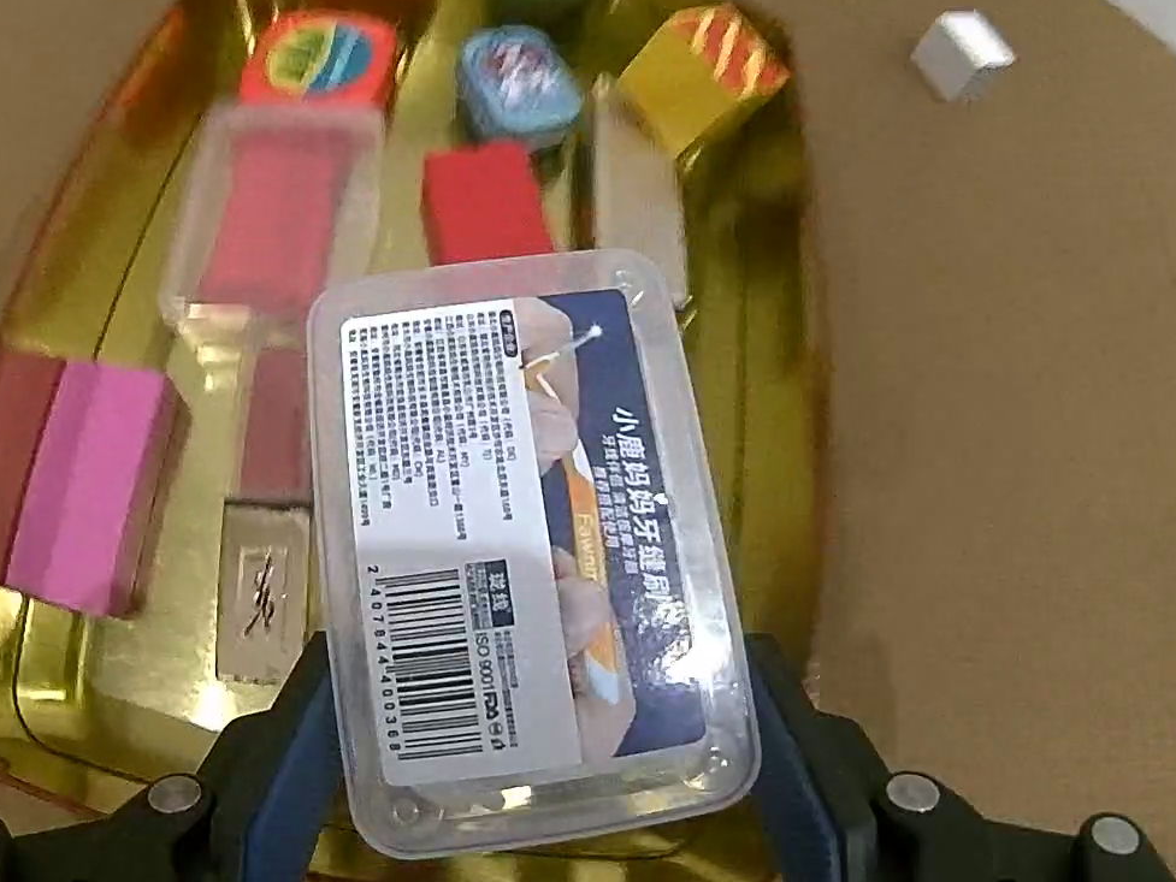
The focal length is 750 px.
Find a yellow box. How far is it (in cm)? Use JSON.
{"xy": [704, 77], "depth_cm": 17.5}
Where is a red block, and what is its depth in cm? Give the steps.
Location: (488, 203)
Edges: (421, 213), (540, 195)
Size in the image = √((540 - 421)² + (213 - 195)²) = 120 px
Actual size ≈ 3.0 cm
Distance = focal length · actual size / size in the image = 750 · 3.0 / 120 = 18.8 cm
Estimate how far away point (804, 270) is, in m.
0.158
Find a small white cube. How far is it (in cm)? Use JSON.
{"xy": [963, 53], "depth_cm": 23.0}
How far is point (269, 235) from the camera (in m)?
0.165
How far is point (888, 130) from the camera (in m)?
0.231
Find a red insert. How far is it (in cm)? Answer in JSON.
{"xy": [281, 207], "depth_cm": 16.7}
